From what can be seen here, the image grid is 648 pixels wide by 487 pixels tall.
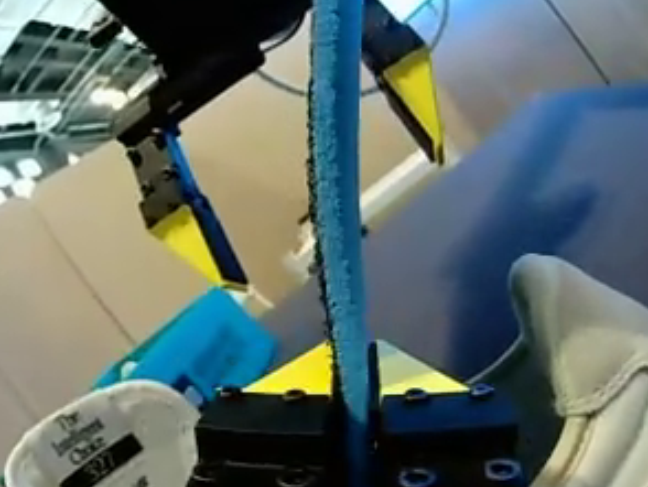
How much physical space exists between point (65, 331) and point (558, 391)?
7.831 ft

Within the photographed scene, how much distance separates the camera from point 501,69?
6.121 ft

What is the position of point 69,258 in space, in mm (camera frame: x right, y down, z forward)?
(-1374, 132, 2264)

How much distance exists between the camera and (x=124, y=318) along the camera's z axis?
233.0 cm

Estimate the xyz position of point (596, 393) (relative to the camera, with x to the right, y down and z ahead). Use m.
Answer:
(0.060, 0.037, 0.089)

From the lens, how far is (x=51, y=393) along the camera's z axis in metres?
1.773

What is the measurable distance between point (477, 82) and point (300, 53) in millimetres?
864

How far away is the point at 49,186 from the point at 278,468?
8.969 ft

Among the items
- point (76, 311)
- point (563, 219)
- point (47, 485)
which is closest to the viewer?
point (47, 485)

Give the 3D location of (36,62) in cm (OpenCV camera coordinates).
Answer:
(-388.9, -219.5, 500.0)

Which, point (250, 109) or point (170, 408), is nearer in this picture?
point (170, 408)

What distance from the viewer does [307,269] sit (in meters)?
1.878

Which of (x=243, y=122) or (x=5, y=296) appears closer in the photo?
(x=5, y=296)

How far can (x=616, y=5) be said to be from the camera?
1649 mm

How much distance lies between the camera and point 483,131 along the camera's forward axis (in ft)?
6.497

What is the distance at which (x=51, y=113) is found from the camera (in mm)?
5848

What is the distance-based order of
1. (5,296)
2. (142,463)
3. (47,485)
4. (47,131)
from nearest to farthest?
(47,485), (142,463), (5,296), (47,131)

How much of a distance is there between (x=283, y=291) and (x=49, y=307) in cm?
125.0

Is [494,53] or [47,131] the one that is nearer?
[494,53]

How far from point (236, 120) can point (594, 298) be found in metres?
2.354

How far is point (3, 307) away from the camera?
179.8 centimetres

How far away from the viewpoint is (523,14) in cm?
175.1

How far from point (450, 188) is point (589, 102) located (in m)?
0.296
